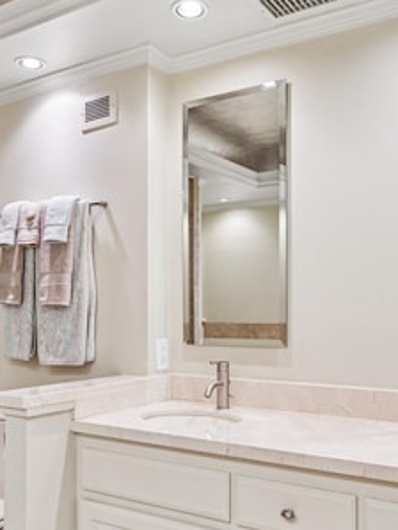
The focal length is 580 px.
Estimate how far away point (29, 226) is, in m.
2.52
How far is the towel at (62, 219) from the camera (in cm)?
243.4
